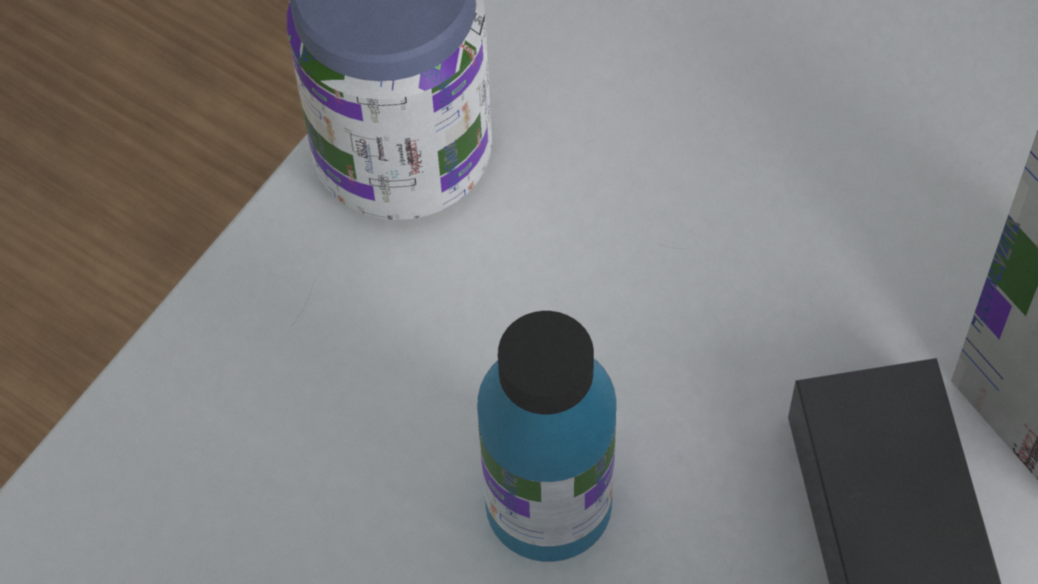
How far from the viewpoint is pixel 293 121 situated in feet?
5.544

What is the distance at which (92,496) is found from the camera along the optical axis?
80.1 cm

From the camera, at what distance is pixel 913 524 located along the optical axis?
0.755 m

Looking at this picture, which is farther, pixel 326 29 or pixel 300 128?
pixel 300 128

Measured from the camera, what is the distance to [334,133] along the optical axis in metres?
0.804

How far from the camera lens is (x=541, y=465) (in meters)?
0.713

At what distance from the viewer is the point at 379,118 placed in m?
0.784

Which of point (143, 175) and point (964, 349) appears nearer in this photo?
point (964, 349)

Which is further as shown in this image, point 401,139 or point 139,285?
point 139,285

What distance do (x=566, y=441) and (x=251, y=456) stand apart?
0.150 metres

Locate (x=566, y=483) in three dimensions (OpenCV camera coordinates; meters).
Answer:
(0.015, 0.062, 0.726)

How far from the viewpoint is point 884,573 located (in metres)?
0.747

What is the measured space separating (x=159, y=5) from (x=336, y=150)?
968 mm

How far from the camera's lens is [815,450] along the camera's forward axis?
76.9 cm

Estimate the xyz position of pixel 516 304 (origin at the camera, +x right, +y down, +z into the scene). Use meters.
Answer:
(-0.001, 0.005, 0.835)

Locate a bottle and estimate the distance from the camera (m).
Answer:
[547, 439], 0.705 m

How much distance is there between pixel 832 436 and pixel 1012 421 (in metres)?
0.068

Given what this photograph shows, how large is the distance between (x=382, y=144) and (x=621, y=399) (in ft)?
0.417
